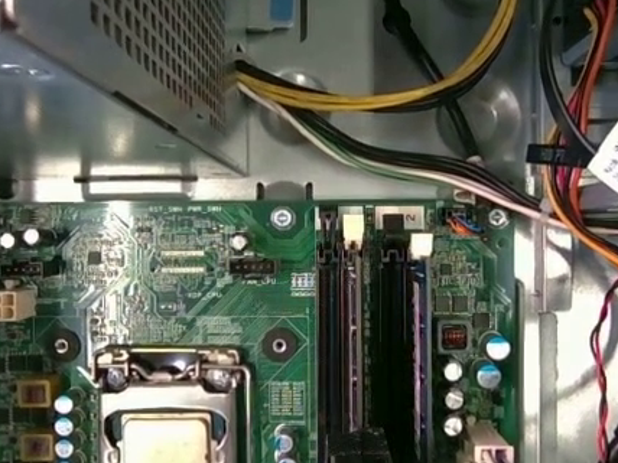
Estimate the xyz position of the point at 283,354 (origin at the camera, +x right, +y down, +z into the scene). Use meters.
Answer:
(-0.008, 0.042, 0.194)

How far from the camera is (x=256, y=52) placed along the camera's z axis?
206mm

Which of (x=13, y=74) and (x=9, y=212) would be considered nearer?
(x=13, y=74)

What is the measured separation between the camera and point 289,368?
7.65 inches

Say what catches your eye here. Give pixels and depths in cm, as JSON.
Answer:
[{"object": "processor socket", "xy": [165, 456], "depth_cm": 19.1}]

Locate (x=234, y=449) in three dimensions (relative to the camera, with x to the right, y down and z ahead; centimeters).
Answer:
(-2.5, 7.3, 19.1)

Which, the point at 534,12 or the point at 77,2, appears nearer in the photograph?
the point at 77,2

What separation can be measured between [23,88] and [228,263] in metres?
0.124

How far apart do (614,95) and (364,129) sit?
3.45 inches

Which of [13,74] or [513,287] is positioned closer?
[13,74]

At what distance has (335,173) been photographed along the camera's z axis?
0.202 metres

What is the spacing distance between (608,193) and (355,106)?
0.079 metres

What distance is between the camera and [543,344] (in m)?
0.199

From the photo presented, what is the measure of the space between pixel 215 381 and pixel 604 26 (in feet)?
0.522

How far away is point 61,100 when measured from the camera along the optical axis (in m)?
0.083

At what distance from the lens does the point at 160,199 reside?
0.199 metres

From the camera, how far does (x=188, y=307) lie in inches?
7.73

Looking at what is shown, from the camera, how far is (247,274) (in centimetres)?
19.5
